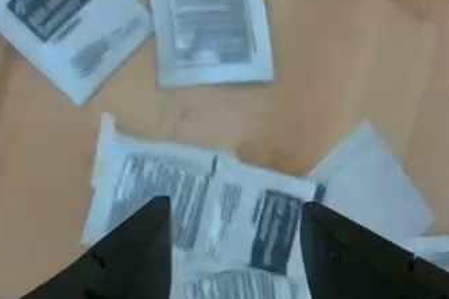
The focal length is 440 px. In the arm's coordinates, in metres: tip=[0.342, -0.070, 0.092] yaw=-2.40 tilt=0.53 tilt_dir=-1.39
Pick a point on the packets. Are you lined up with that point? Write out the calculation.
Packets: pixel (209, 20)
Spot straight below the gripper: (170, 204)
Gap right in the image ~ 0.015 m
Gap up in the image ~ 0.080 m
Image right, in the arm's axes = (cos(yaw), sin(yaw)) = (cos(-2.40), sin(-2.40)) = (-0.737, -0.675)
Image up, in the arm's axes = (-sin(yaw), cos(yaw)) = (0.675, -0.737)
Move = gap right * image right + gap up * image up = 0.015 * (-0.737, -0.675) + 0.080 * (0.675, -0.737) = (0.043, -0.069) m
Goal = tip + move = (0.342, -0.070) + (0.043, -0.069) = (0.385, -0.139) m
Distance to move = sqrt(0.043**2 + (-0.069)**2) = 0.081 m
Lined up (within 0.02 m)? 0.081 >= 0.02, so no
